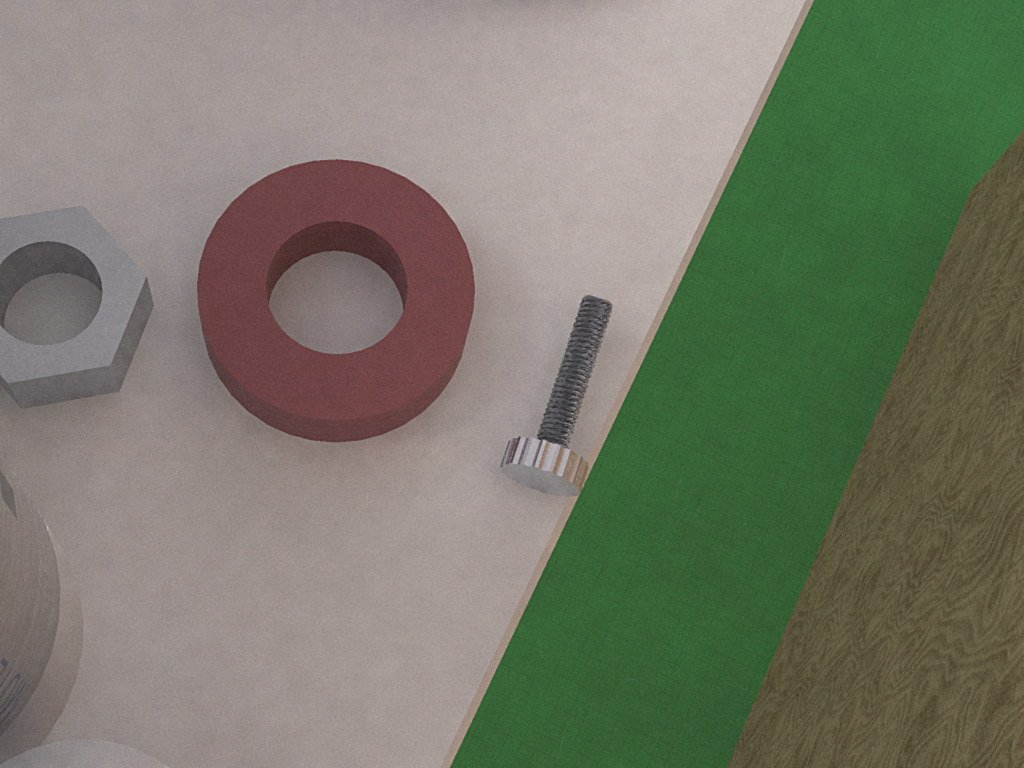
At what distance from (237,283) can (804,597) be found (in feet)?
2.323

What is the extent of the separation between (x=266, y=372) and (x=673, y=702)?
2.277ft

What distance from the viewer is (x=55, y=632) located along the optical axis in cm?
36.5

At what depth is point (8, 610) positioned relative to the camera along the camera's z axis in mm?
314

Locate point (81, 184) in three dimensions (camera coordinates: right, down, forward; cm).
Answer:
(-10.2, -4.7, 43.6)

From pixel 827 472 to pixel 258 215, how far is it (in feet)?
2.431

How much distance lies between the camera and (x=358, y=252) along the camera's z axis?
437 millimetres

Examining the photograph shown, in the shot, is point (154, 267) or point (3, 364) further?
point (154, 267)

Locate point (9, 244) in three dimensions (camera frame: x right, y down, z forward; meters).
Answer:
(-0.112, -0.031, 0.409)

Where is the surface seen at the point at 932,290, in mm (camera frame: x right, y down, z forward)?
(261, -58, 1138)

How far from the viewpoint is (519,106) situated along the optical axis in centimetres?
45.4

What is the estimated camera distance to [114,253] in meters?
0.411

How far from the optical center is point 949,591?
74.1cm

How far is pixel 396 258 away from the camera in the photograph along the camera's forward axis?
42.2 cm

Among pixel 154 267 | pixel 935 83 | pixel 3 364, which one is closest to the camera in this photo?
pixel 3 364

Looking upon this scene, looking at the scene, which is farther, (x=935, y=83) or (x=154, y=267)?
(x=935, y=83)

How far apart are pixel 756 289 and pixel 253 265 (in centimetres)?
75.6

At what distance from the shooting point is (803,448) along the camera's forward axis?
1.113 meters

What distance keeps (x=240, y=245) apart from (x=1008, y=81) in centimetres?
89.2

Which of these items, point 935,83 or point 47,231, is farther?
point 935,83

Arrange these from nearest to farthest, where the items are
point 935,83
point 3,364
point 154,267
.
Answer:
point 3,364 < point 154,267 < point 935,83

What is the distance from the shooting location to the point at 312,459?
0.423 meters

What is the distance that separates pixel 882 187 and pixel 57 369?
2.780 feet
